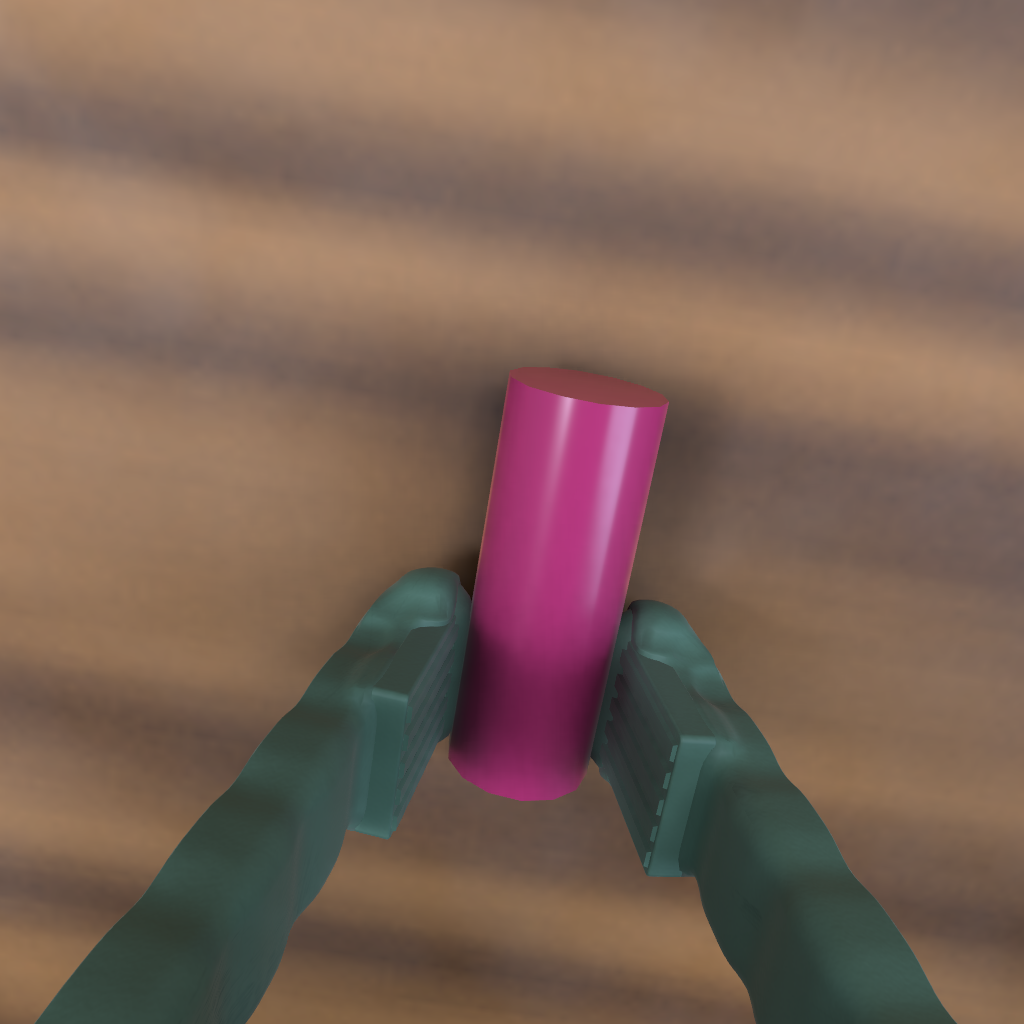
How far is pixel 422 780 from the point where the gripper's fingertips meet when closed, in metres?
0.040

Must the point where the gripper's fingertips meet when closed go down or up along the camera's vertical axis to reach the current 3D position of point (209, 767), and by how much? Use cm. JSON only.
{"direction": "down", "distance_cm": 2.4}

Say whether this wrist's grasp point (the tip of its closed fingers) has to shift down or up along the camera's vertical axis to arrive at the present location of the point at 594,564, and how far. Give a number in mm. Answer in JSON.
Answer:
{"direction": "up", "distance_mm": 20}

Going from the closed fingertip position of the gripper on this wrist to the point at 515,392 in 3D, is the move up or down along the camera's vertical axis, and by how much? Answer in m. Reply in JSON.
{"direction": "up", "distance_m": 0.047}

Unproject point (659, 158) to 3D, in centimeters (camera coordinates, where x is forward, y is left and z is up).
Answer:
(15.4, -2.4, 5.8)

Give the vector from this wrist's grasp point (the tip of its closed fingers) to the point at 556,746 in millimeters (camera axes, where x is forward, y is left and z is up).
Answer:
(-16, -4, -11)

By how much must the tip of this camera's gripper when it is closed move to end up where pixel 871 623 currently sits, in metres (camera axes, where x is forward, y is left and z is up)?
(0.006, -0.066, 0.007)

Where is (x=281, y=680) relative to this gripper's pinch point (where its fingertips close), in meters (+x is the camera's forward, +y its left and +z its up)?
(0.012, 0.050, -0.005)

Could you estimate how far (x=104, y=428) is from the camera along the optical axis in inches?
6.72

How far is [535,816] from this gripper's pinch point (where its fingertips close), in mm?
41

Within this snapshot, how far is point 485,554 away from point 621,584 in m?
0.023

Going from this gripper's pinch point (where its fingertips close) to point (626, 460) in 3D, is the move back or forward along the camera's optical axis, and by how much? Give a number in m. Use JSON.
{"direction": "back", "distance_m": 0.032}

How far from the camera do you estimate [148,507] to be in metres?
0.176

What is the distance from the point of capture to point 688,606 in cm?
18.0

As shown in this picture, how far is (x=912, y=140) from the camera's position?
0.153 metres

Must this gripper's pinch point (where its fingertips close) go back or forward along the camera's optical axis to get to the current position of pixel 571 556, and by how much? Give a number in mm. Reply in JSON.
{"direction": "back", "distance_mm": 29}

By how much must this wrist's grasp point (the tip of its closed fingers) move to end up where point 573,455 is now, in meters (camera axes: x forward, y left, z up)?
(-0.034, -0.006, 0.037)

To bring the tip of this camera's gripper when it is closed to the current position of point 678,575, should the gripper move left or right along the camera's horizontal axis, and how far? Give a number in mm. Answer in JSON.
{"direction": "right", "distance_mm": 28}

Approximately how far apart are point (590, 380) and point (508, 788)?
7.1 centimetres

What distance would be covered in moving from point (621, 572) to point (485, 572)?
0.073 ft
